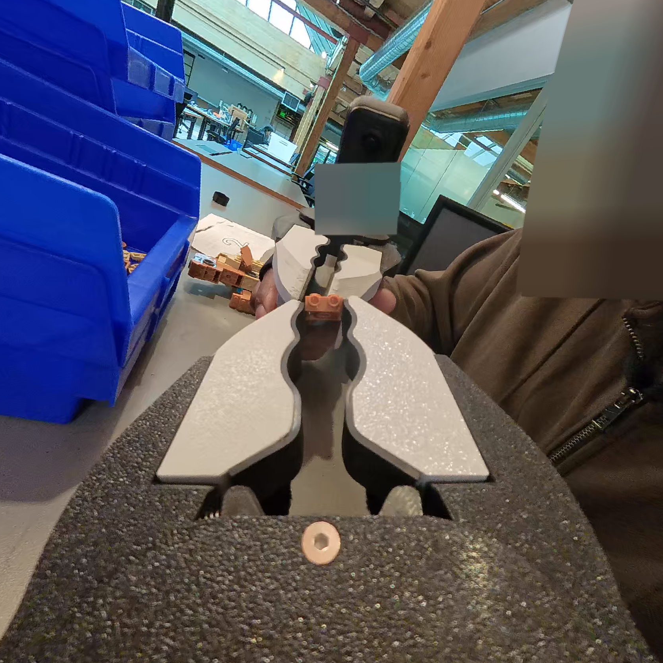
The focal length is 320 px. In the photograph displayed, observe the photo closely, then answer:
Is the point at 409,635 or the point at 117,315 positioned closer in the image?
the point at 409,635

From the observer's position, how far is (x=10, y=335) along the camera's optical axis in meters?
0.127

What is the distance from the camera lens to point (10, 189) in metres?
0.098

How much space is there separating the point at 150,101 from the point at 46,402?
36.9 cm

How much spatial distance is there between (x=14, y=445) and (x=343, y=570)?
0.182 meters

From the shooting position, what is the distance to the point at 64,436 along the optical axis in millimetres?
161

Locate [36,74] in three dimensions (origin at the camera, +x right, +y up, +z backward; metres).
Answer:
(-0.226, 0.198, -0.236)

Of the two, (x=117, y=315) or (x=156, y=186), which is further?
(x=156, y=186)

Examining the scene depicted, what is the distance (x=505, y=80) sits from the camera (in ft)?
10.092

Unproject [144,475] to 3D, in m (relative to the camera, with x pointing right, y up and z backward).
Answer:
(-0.037, -0.029, -0.063)

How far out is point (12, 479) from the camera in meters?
0.137

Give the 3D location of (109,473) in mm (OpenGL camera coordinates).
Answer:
(-45, -29, -63)

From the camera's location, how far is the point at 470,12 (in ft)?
4.472

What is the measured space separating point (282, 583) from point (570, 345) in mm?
304

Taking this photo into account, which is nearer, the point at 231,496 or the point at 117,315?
the point at 231,496

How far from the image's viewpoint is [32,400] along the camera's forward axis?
0.149 metres

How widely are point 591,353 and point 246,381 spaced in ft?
0.945

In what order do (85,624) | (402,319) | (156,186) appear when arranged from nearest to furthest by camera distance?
(85,624)
(156,186)
(402,319)

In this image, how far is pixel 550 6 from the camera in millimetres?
2843

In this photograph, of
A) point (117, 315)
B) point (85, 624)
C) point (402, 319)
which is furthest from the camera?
point (402, 319)

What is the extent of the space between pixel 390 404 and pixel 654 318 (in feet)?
0.775

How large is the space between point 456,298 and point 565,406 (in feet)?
0.646

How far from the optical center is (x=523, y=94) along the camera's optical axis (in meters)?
3.433
